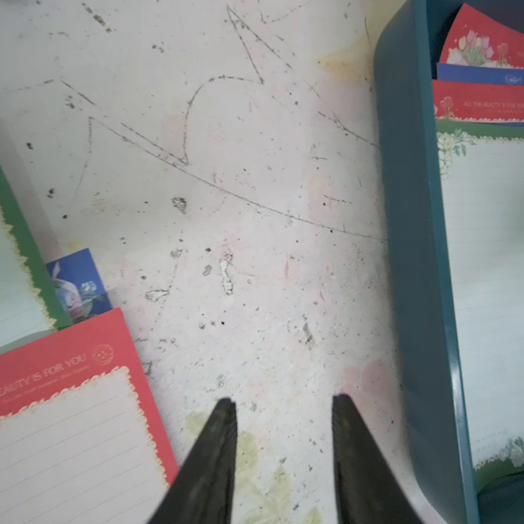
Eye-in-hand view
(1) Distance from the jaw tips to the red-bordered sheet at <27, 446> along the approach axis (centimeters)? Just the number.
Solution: 4.4
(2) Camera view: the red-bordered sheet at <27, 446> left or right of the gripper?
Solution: left
